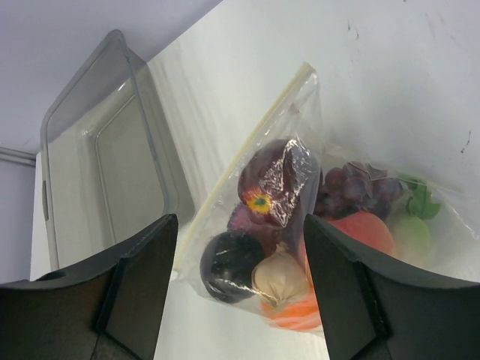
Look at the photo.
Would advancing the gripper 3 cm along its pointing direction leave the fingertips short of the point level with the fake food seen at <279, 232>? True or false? true
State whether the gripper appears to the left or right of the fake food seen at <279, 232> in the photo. left
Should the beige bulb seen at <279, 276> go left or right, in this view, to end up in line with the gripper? left
